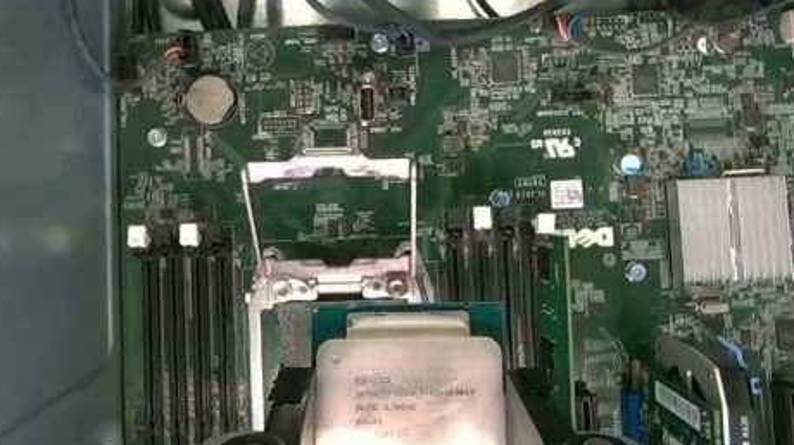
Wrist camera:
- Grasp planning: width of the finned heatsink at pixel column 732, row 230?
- 1.9 in.
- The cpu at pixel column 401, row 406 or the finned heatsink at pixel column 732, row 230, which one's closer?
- The cpu.
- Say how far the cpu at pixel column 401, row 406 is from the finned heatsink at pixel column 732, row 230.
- 7.0 in.
